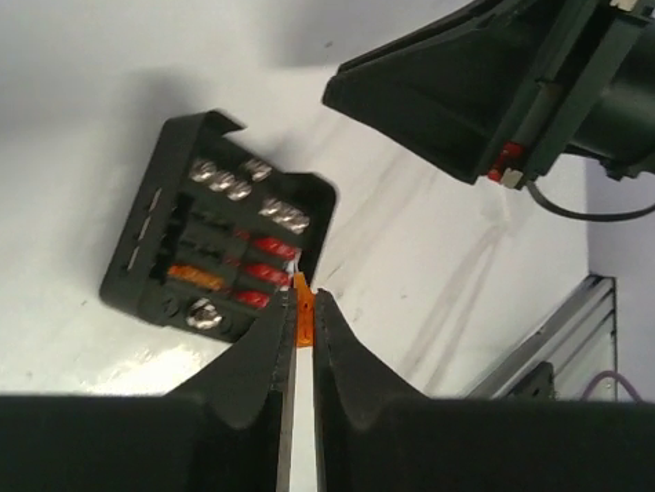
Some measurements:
Camera distance of the point at (506, 433)? Answer in inches.
About 1.3 inches

How far does the point at (144, 179) lie from the point of view of this shot? Answer in inches.
About 8.9 inches

So how far is the point at (526, 250) from the point at (228, 228)? Answer in inches.
About 13.9 inches

How far off is the point at (527, 48) from whoever took this picture? Answer in inches.
About 7.8 inches

Could you check if the point at (526, 250) is closer to the camera than 30 inches? Answer yes or no.
Yes

What's the depth to the point at (228, 228)? Answer in inches.
About 8.9 inches

